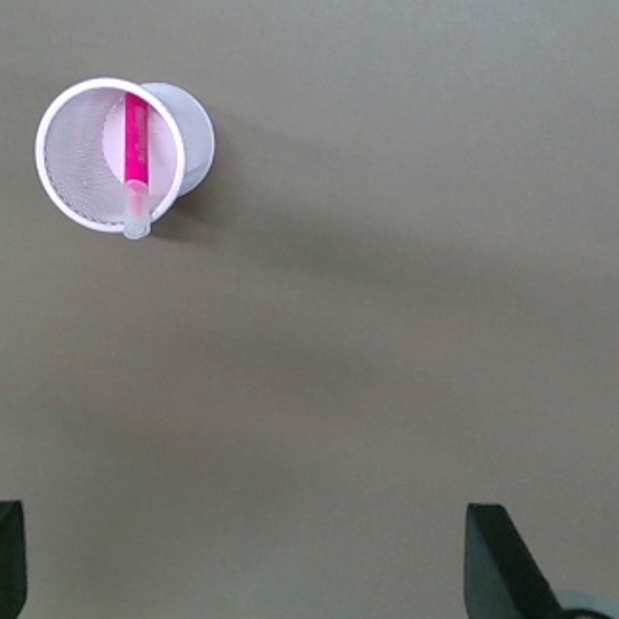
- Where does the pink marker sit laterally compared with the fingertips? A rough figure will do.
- 80mm left
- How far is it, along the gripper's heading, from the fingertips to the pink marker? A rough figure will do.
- about 269mm
